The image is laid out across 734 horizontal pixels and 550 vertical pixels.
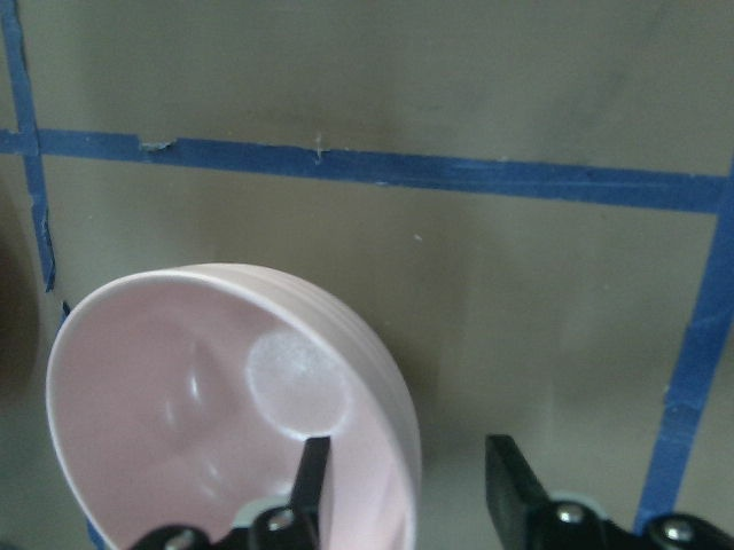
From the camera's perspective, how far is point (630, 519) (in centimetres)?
17.1

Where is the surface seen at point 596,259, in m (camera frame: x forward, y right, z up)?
(0.150, 0.064, 0.005)

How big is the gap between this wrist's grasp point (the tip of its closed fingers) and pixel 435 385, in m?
0.030

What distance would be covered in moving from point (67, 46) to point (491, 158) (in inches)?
6.07

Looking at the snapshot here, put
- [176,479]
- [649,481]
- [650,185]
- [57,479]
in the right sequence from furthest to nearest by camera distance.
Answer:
[57,479]
[176,479]
[649,481]
[650,185]

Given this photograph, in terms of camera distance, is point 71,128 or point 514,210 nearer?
point 514,210

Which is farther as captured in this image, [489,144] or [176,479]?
[176,479]

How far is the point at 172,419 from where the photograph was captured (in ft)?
0.631

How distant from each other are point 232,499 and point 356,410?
5.8 cm

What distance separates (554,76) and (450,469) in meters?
0.132

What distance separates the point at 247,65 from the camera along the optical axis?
16.7cm

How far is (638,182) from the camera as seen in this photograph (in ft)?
0.462

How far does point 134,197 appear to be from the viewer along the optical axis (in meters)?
0.198

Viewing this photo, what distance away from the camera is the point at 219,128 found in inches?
6.98

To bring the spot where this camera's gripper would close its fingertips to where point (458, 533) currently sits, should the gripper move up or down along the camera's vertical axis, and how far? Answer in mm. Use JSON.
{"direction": "down", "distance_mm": 37}

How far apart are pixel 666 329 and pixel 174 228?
165mm

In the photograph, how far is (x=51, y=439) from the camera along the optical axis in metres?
0.260

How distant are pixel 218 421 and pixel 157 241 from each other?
72 millimetres

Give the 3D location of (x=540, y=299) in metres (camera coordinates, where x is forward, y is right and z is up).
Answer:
(0.159, 0.051, -0.007)

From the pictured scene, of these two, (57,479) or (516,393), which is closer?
(516,393)

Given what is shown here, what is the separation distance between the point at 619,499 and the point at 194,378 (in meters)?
0.151

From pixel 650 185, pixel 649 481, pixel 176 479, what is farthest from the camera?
pixel 176 479

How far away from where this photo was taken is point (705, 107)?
0.429 ft

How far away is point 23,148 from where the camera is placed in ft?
0.687

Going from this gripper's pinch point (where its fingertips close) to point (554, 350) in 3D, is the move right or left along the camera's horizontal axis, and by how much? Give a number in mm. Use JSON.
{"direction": "right", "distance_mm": 44}

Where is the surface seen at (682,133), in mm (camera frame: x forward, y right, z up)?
(134, 79, 36)

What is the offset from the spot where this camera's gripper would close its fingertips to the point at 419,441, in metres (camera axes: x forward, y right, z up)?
(0.022, 0.005, 0.001)
